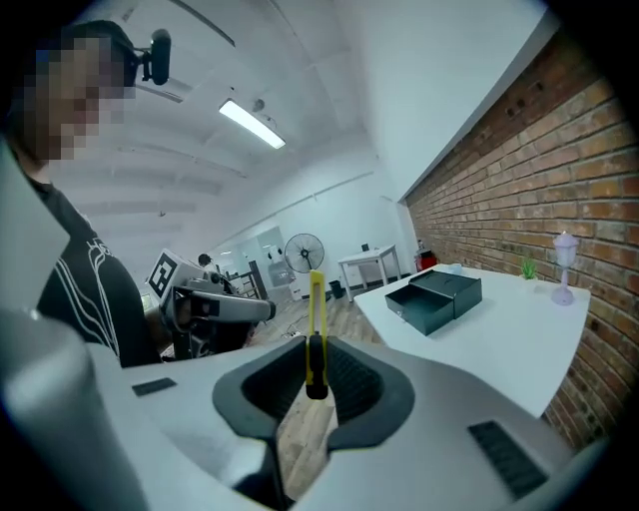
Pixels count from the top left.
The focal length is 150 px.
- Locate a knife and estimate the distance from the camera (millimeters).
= (317, 320), 114 millimetres
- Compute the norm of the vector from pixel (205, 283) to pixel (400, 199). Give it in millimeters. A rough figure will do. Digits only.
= 2561
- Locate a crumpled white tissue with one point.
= Not visible.
